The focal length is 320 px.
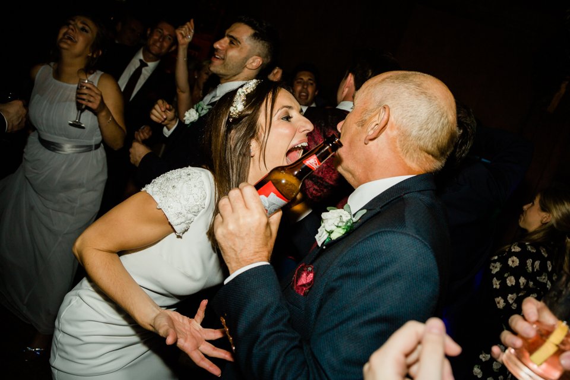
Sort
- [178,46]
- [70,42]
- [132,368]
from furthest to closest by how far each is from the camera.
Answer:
[178,46] → [70,42] → [132,368]

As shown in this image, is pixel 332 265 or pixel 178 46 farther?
pixel 178 46

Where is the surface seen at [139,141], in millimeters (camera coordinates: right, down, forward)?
(-1364, -455, 3029)

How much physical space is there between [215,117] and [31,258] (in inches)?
84.0

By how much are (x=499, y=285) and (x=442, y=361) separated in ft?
8.67

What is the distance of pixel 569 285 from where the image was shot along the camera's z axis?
2.96 ft

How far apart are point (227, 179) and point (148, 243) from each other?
0.50 meters

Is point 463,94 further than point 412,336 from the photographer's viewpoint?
Yes

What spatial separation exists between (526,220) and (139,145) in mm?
3495

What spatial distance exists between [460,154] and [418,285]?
153 cm

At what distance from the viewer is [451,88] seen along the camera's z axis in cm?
463

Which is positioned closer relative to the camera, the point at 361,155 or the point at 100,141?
the point at 361,155

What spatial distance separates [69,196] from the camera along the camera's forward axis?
2.74 metres

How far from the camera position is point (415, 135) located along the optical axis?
1.31 meters

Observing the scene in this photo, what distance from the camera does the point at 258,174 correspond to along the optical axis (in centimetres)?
184

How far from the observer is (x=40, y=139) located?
109 inches

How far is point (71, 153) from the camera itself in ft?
9.05

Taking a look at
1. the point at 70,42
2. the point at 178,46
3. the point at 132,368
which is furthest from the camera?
the point at 178,46

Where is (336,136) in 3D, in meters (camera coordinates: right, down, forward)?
(0.25, -0.26, 1.56)

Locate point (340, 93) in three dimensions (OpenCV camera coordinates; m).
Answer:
(0.44, -0.77, 2.57)

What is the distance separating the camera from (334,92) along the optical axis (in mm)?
4953

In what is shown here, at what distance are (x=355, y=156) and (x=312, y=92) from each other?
2.82m

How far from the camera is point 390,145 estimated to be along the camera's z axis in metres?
1.35
